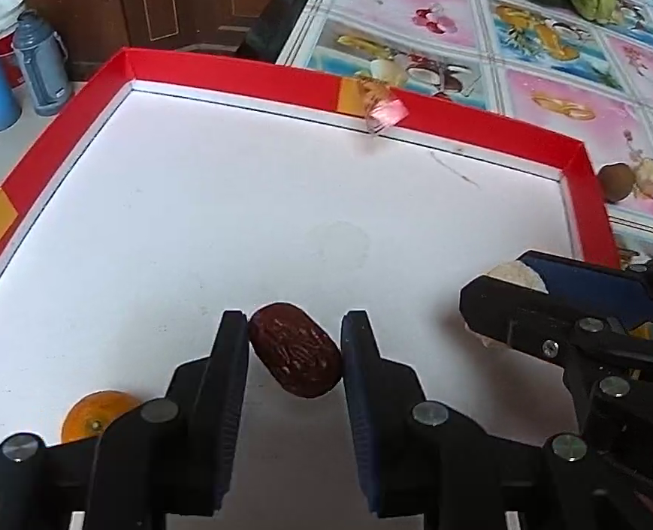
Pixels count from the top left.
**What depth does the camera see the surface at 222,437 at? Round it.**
Approx. 8 centimeters

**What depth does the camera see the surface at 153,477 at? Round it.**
Approx. 7 centimeters

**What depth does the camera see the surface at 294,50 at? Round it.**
Approx. 28 centimeters

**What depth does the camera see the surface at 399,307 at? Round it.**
Approx. 18 centimeters

